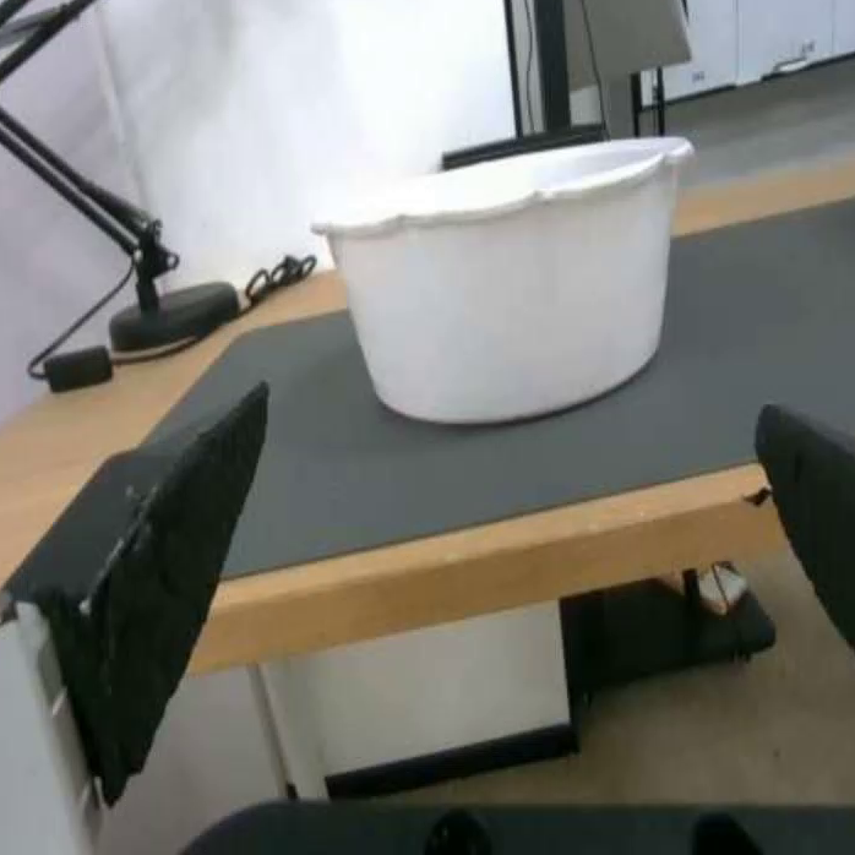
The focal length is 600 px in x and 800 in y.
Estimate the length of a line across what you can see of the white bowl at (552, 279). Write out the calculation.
Real span ≈ 18.2 cm
Opposite edges: (355, 322), (667, 255)
Span in the image = sqrt((667 - 355)^2 + (322 - 255)^2) = 319 px
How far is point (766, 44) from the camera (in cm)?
280.8
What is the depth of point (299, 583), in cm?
26.8
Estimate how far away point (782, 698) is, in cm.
117.5
